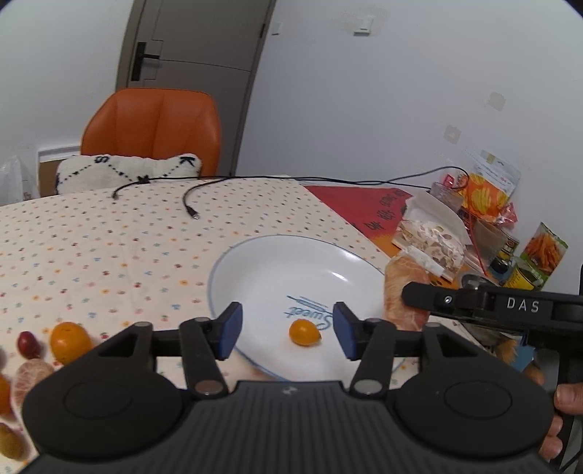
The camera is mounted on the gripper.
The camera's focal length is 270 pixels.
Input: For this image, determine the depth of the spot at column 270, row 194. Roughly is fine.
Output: 53 centimetres
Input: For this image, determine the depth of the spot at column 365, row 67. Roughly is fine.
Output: 93 centimetres
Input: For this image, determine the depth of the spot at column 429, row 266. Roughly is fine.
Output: 39 centimetres
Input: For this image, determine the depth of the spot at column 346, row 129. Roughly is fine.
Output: 108 centimetres
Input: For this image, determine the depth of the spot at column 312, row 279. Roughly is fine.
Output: 33 centimetres
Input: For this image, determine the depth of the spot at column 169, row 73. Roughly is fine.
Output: 125 centimetres
